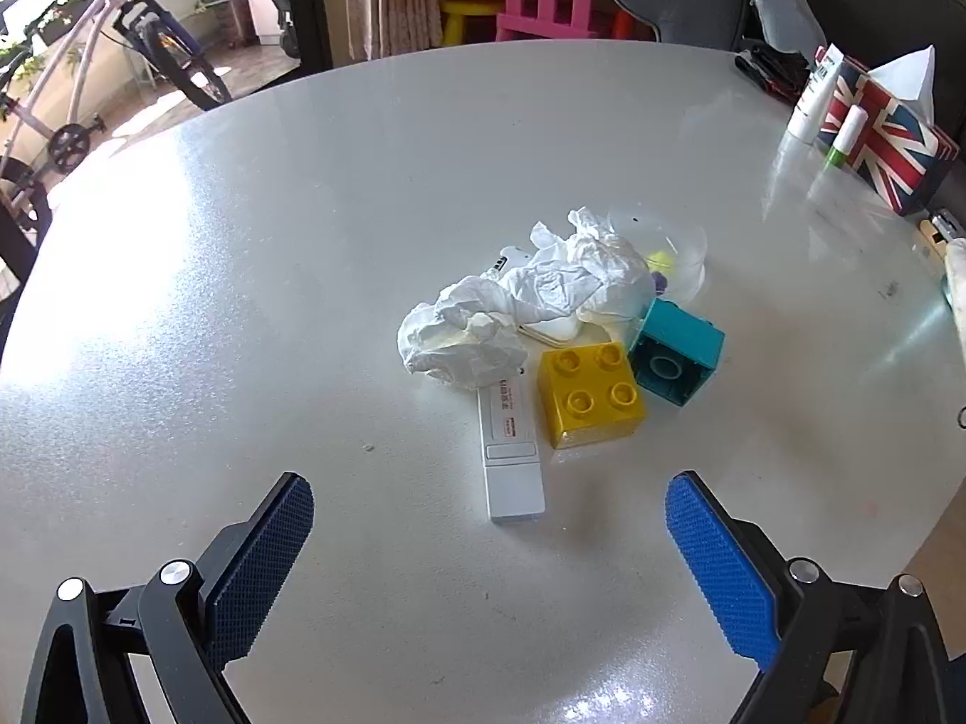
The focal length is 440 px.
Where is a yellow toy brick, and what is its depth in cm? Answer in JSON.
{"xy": [592, 392], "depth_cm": 14.9}
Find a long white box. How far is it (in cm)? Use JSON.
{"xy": [510, 454], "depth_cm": 14.7}
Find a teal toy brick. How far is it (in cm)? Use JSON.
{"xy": [677, 357], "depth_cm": 15.1}
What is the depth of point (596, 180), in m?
0.24
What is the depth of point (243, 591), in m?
0.07
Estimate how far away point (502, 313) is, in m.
0.14
